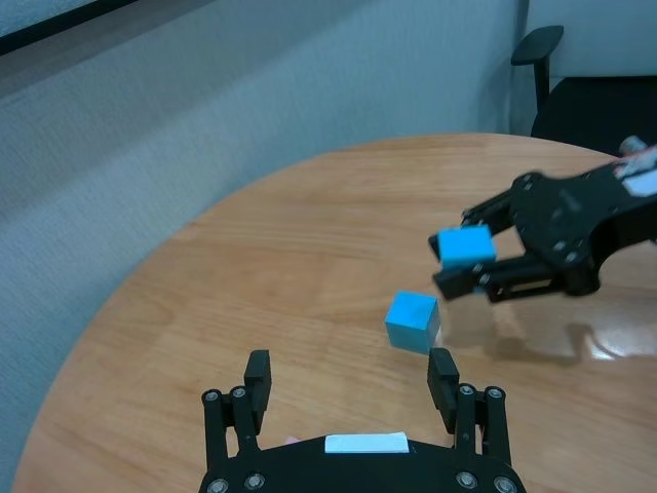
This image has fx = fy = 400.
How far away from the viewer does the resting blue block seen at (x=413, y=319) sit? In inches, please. Roughly 11.0 inches
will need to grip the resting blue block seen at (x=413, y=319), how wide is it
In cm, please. Roughly 4.0 centimeters
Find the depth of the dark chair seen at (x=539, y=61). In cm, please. Roughly 99.0 centimeters
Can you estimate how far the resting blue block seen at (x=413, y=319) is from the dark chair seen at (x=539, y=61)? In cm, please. Roughly 99.9 centimeters
